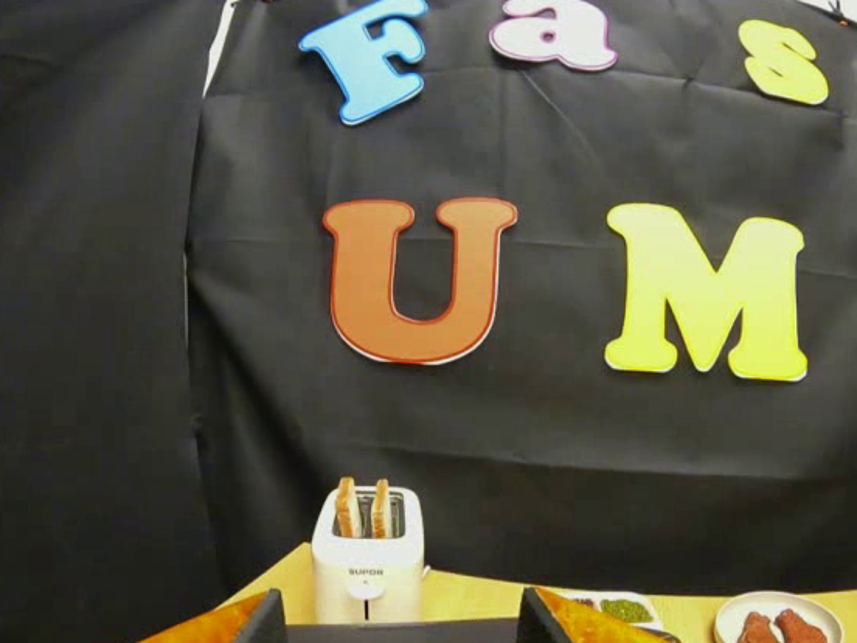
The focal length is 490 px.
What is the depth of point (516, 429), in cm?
73.9
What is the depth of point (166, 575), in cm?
80.0
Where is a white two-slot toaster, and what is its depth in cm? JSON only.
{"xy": [367, 559], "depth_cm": 46.4}
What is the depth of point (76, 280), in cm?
62.8
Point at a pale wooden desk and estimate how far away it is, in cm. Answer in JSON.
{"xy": [502, 597], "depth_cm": 63.2}
